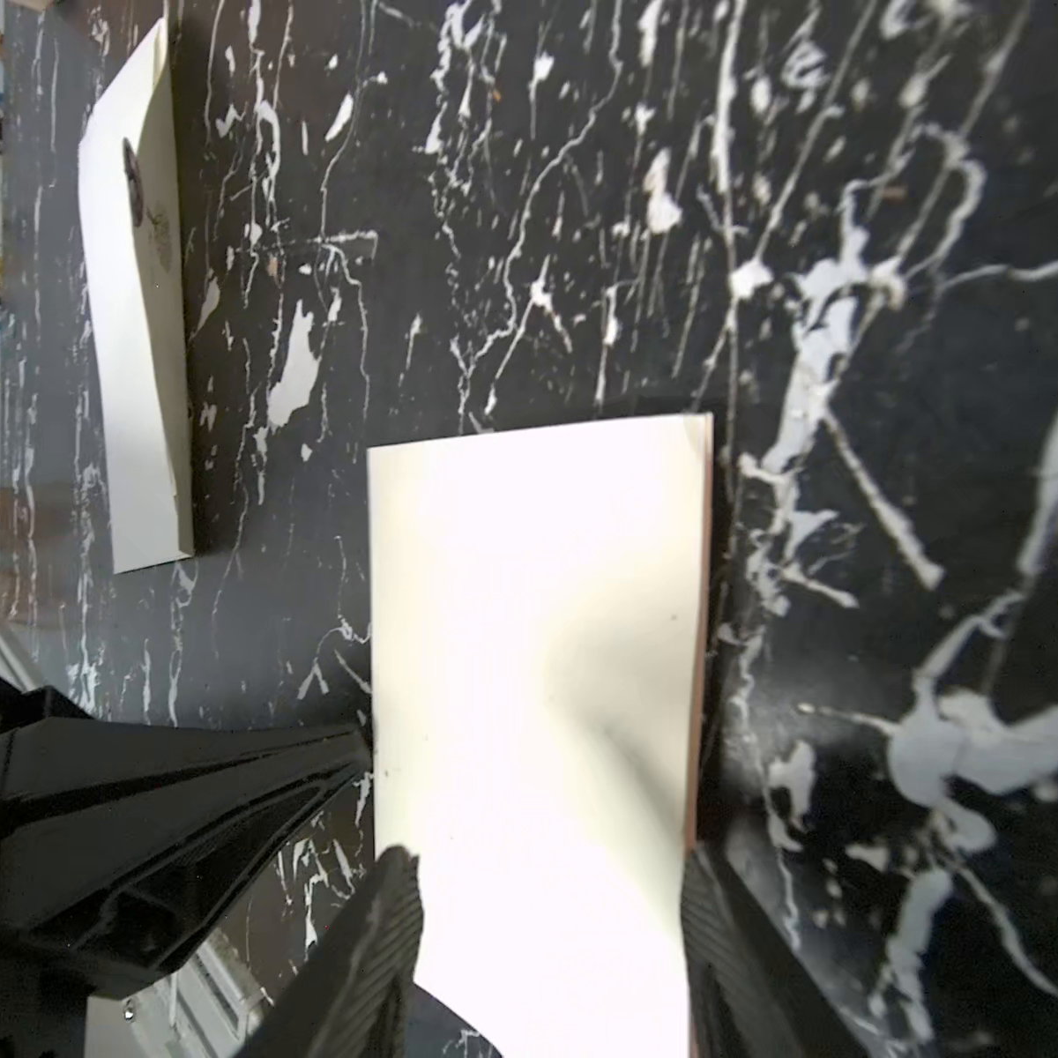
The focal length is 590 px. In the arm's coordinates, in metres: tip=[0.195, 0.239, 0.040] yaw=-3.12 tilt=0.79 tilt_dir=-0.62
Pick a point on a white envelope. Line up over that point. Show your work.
White envelope: at (128, 152)
Spot straight below the gripper: (646, 808)
Error right in the picture ≈ -0.180 m
Error up in the picture ≈ 0.169 m
Picture right, in the arm's axes = (cos(yaw), sin(yaw)) = (cos(-3.12), sin(-3.12)) = (-1.000, -0.022)
Picture up, in the arm's axes = (-sin(yaw), cos(yaw)) = (0.022, -1.000)
Move = error right × picture right + error up × picture up = -0.180 × (-1.000, -0.022) + 0.169 × (0.022, -1.000) = (0.184, -0.165) m
New position = tip + move = (0.195, 0.239) + (0.184, -0.165) = (0.379, 0.074) m
Length of the move = √(0.184² + (-0.165)²) = 0.247 m
Lined up before the move (within 0.02 m)? 0.247 ≥ 0.02, so no
